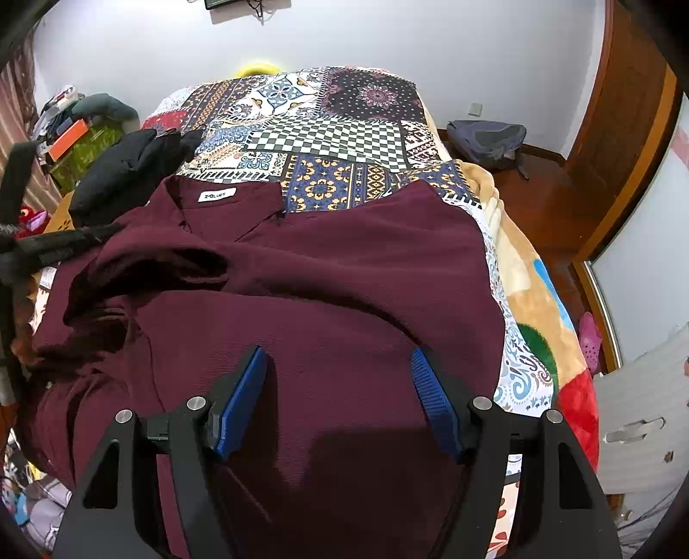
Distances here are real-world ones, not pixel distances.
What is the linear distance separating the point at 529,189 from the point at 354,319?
1588 mm

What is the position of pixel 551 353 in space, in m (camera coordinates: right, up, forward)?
(0.177, -0.057, 0.160)

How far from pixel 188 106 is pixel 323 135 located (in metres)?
0.426

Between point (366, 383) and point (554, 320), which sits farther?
point (554, 320)

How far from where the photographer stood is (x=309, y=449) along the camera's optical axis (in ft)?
0.309

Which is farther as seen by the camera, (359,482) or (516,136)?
(516,136)

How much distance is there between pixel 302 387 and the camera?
0.354 ft

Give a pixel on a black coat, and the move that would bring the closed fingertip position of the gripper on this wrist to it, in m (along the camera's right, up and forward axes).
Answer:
(128,168), offset (-0.322, 0.217, 0.157)

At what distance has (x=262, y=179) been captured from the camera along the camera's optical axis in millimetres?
354

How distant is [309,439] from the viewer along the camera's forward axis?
9.7 centimetres

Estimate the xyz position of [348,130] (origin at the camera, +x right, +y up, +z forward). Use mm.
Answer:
(24, 303, 457)

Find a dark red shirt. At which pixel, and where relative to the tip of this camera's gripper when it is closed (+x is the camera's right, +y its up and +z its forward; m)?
(327, 280), offset (-0.006, 0.039, 0.001)

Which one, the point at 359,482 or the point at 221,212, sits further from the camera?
the point at 221,212

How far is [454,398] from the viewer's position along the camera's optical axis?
7.4 cm

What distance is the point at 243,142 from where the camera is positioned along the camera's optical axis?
37.7cm

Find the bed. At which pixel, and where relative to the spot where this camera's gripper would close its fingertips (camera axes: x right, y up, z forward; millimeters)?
(327, 137), offset (-18, 303, 299)

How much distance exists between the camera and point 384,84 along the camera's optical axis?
0.547 m

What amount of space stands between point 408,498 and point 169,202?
374 millimetres

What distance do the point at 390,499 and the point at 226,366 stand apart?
0.095 m

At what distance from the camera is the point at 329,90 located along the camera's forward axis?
52.4 centimetres
